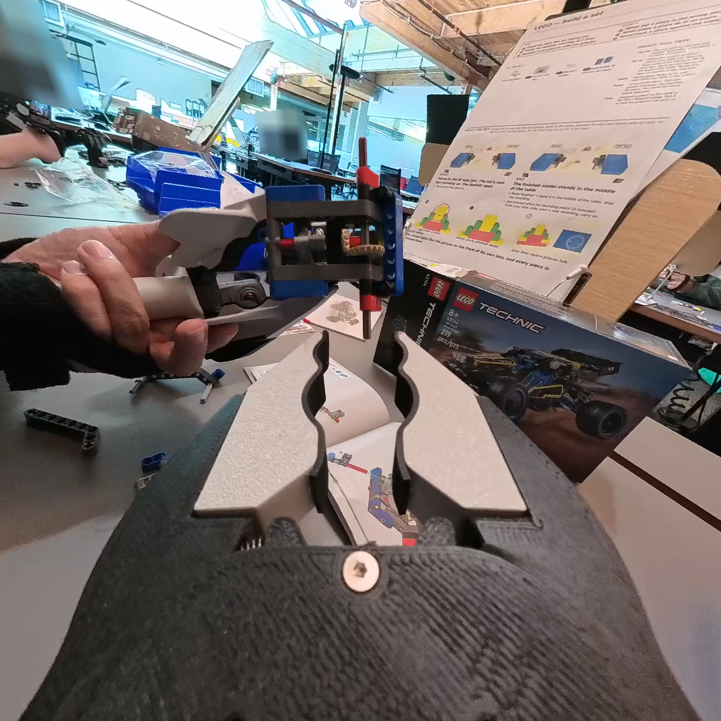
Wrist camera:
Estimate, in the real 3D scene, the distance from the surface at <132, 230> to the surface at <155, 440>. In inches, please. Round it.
6in
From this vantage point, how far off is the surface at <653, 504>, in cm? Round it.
30cm
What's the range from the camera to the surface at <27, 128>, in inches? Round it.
31in
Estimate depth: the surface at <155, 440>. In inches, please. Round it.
9in
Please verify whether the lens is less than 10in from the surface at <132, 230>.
yes
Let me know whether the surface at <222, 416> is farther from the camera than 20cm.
no
